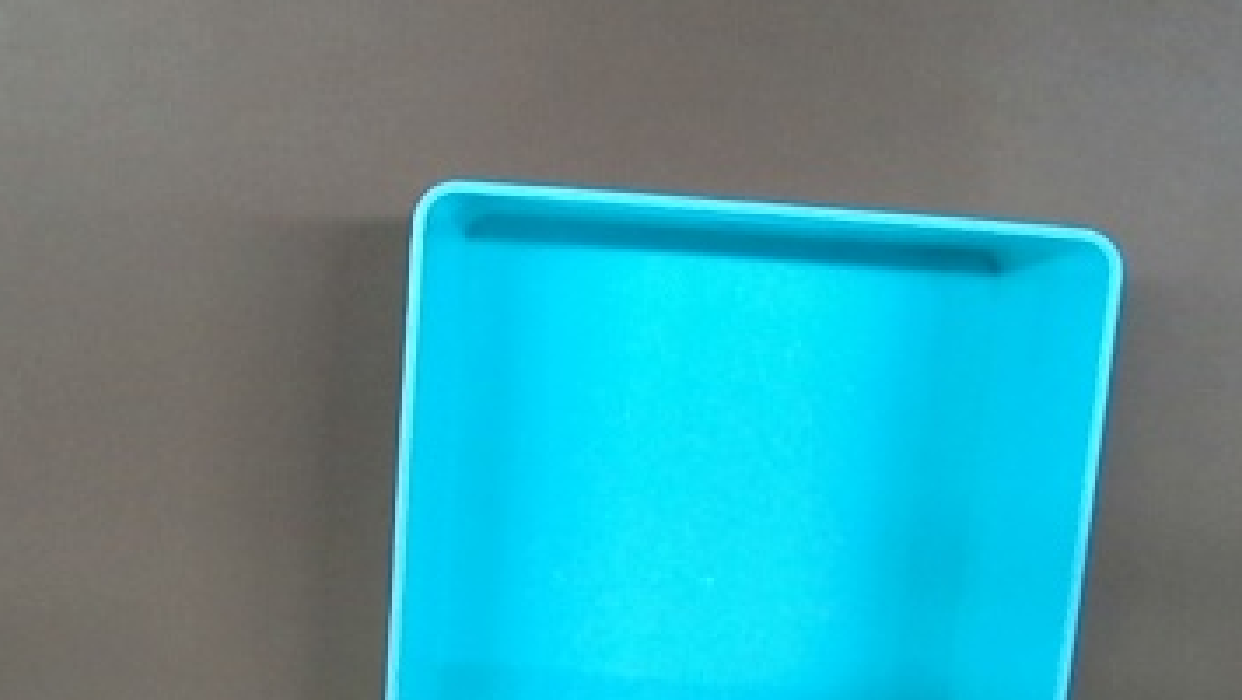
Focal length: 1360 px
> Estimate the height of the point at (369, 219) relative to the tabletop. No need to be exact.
Its height is 0 centimetres.
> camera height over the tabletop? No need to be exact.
The camera is at 57 centimetres.
